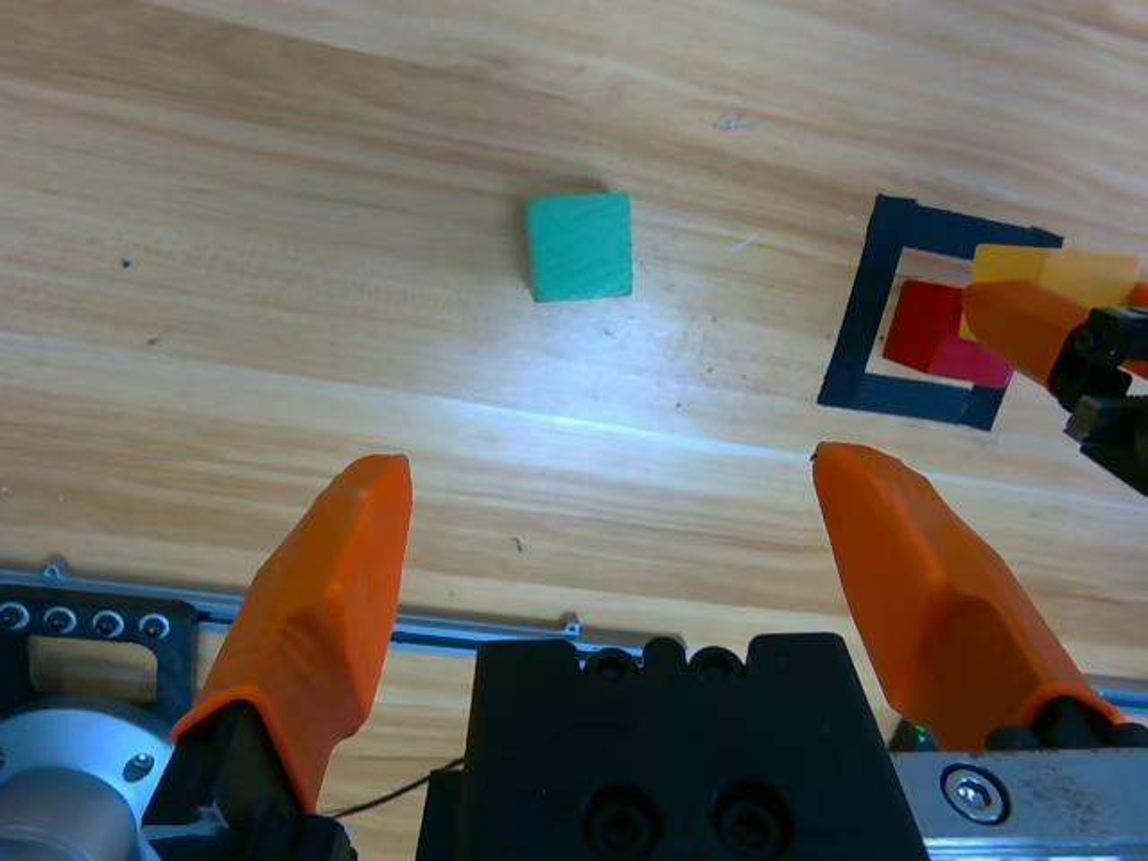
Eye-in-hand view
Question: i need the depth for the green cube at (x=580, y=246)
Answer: 280 millimeters

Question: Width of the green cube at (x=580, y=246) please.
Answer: 40 millimeters

